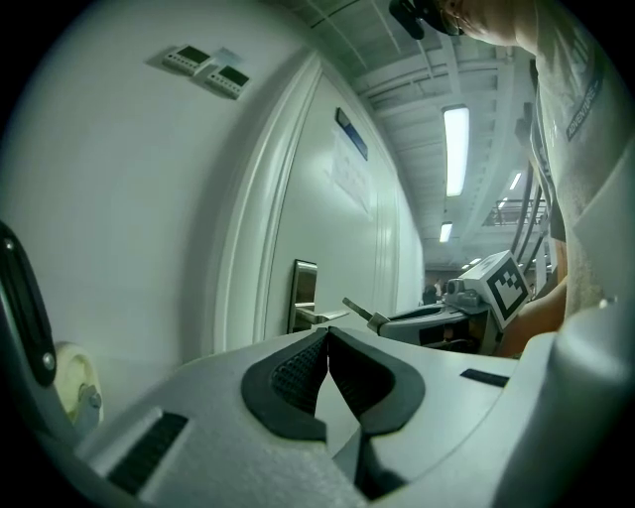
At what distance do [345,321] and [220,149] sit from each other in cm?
59.3

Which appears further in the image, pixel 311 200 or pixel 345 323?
pixel 345 323

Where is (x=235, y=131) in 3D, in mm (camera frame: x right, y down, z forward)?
(-163, -236, 220)

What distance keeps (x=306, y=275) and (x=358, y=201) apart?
0.415 metres

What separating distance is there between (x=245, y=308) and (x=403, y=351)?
246 millimetres

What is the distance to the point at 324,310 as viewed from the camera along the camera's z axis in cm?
42.2

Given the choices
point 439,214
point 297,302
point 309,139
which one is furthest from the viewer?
point 439,214

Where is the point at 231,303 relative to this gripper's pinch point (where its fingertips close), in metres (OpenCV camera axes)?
(-0.147, 0.025, 0.099)

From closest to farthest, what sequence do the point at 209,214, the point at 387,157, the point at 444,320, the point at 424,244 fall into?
the point at 444,320, the point at 209,214, the point at 387,157, the point at 424,244

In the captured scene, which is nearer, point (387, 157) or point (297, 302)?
point (297, 302)

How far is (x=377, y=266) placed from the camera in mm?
744

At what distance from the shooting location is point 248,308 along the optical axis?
9.46 inches

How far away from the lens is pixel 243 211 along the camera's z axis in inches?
8.83

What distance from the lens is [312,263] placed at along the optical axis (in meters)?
0.383

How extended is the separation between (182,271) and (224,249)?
0.073 metres

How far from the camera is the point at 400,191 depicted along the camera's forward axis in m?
1.422

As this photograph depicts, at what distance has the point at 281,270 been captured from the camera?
0.315 metres

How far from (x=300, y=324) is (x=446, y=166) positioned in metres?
1.940

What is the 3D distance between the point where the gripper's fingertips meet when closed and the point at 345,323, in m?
0.455

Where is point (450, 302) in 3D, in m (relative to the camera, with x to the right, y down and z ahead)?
(0.187, 0.070, 0.169)

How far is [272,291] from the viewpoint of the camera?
29.6 centimetres

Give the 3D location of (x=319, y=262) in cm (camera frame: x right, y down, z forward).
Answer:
(0.0, 2.5, 41.1)

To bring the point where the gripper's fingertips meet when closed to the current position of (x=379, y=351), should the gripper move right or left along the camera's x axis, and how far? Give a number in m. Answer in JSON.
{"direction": "right", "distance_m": 0.022}

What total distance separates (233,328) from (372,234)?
0.669m

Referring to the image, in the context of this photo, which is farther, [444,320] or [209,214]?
[209,214]

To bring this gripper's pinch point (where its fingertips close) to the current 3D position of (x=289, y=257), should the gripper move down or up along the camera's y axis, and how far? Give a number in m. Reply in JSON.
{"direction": "up", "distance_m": 0.044}

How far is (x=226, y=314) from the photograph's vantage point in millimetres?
200
